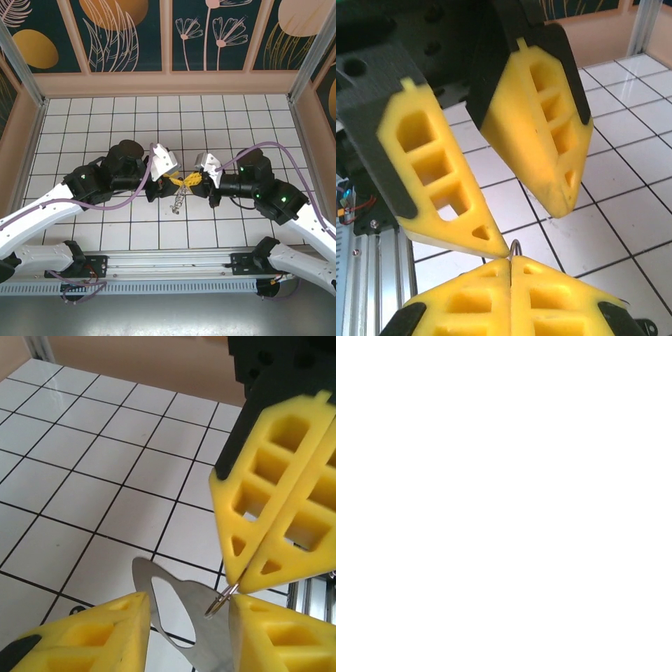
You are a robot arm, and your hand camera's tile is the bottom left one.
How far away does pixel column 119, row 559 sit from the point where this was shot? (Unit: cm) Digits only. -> 41.0
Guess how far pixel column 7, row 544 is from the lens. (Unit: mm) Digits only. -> 427
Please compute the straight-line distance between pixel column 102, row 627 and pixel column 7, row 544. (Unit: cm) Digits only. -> 41.9
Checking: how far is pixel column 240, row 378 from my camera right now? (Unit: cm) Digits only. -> 12.4
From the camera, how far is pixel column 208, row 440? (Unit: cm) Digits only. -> 55.2
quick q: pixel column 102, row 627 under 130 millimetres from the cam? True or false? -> True.
